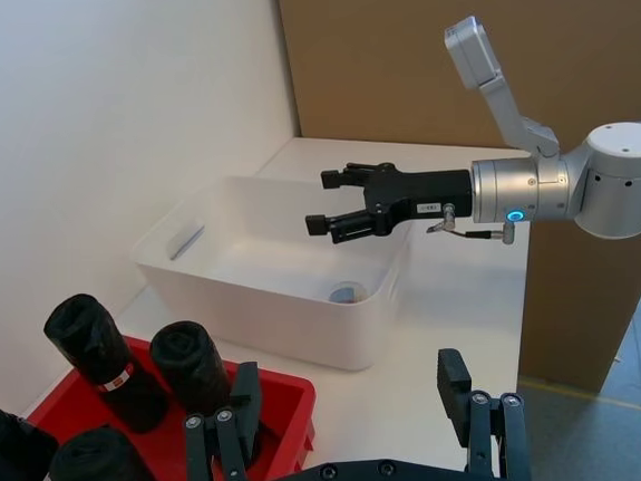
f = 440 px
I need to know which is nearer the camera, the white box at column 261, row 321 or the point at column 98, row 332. point at column 98, row 332
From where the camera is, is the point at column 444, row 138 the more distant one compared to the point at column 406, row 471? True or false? true
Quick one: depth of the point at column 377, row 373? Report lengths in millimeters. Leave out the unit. 465
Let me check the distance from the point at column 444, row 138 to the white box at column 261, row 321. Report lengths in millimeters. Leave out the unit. 551
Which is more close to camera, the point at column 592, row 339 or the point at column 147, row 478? point at column 147, row 478
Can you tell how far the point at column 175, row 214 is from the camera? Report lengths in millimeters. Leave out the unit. 573
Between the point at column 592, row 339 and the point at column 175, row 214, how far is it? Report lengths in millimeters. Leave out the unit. 937
